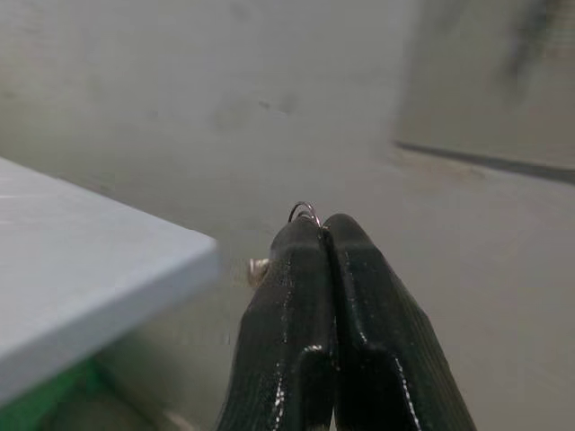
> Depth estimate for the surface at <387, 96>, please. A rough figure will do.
Around 16 inches.
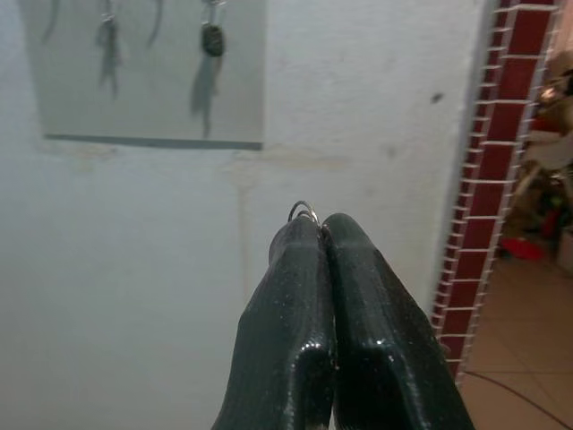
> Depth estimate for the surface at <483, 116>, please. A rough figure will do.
Around 18 inches.
